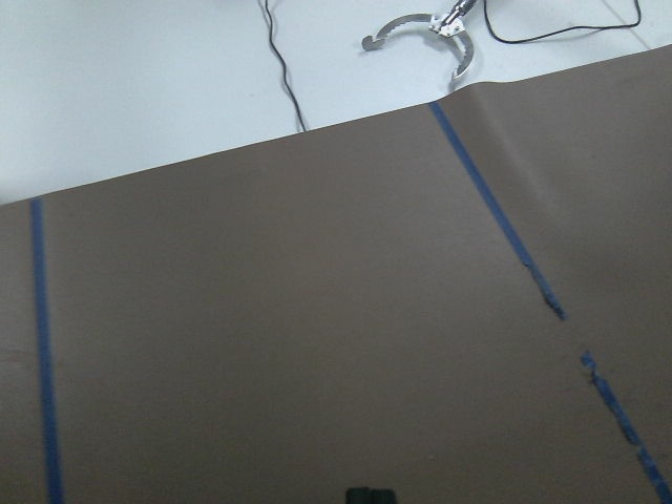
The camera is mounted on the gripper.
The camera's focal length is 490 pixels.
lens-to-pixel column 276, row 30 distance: 28 inches.
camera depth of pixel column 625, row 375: 15 inches.
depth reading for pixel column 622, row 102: 20 inches.
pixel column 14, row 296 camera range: 16 inches.
